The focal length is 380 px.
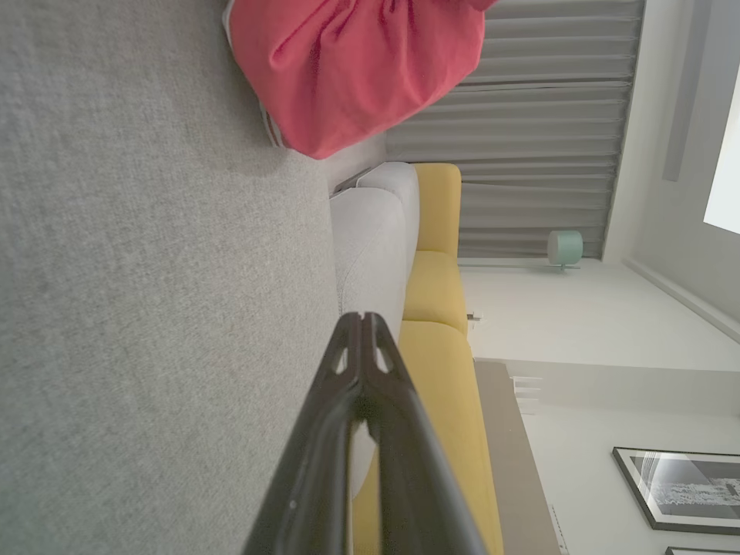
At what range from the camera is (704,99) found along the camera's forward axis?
8.864ft

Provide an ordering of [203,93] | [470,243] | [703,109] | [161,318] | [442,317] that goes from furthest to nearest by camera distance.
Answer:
[470,243], [703,109], [442,317], [203,93], [161,318]

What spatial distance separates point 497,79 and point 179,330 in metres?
3.731

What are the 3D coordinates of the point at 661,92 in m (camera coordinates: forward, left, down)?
(3.074, -2.352, -1.497)

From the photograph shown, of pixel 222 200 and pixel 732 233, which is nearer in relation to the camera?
pixel 222 200

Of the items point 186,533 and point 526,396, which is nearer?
point 186,533

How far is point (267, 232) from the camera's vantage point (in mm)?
232

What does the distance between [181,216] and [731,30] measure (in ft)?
12.170

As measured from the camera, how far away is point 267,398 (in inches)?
9.11

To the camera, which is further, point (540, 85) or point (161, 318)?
point (540, 85)

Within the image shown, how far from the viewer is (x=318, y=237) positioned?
0.338 meters

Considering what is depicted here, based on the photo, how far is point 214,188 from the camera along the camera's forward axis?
0.585ft

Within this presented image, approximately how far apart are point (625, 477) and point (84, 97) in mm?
2166

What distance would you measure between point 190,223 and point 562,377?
2.223 m

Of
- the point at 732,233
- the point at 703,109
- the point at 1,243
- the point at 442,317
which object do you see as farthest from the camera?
the point at 703,109

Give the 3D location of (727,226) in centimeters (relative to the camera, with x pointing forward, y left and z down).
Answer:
(244.1, -232.0, -33.5)

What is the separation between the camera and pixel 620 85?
3158 millimetres

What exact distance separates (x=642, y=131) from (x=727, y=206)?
105.1 cm

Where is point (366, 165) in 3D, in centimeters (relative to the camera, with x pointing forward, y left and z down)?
(257.9, 2.3, -75.3)

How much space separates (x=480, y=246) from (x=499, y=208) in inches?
15.80

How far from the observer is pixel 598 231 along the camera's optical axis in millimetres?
3589

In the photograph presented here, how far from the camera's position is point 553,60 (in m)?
3.165

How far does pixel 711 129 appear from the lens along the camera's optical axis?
8.614ft
